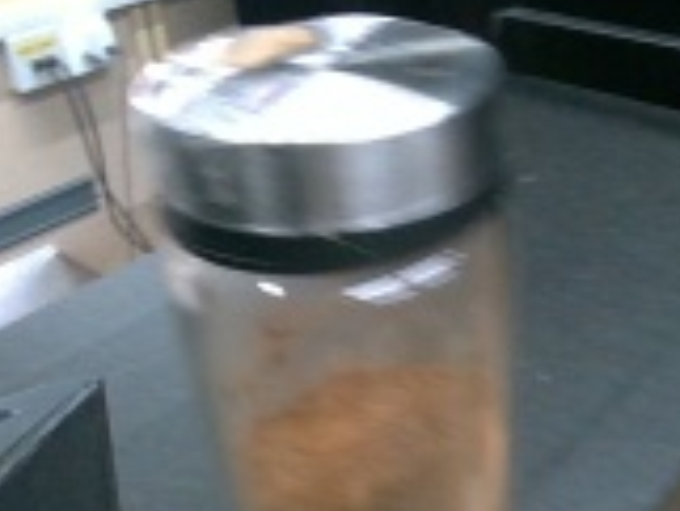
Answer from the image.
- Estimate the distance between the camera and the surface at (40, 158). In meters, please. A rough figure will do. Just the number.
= 1.5
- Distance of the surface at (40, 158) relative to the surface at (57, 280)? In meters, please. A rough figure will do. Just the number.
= 0.2
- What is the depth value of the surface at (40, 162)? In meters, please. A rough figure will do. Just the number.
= 1.5
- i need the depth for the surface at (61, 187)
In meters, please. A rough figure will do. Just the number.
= 1.5
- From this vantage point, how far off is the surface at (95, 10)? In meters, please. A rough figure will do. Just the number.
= 1.4
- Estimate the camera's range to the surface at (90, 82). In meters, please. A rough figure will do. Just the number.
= 1.5
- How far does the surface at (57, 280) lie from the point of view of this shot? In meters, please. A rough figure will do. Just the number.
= 1.5
